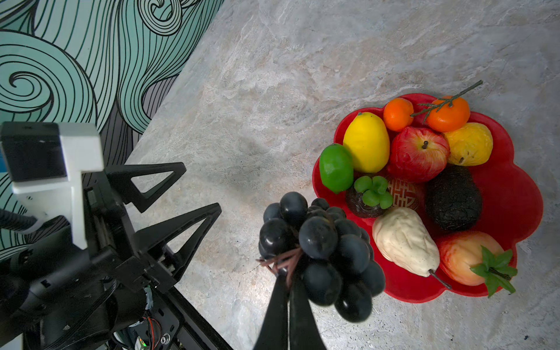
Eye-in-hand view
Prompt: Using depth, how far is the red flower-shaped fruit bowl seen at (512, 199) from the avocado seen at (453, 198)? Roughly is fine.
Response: 0.07 m

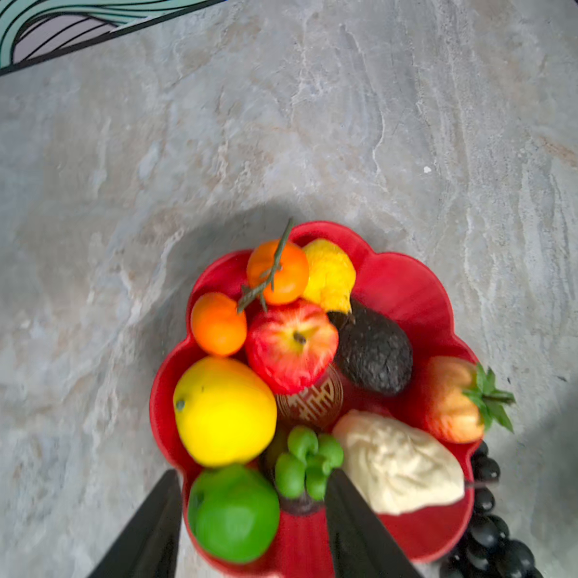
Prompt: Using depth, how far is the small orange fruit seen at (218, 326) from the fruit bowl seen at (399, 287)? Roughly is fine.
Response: 0.16 m

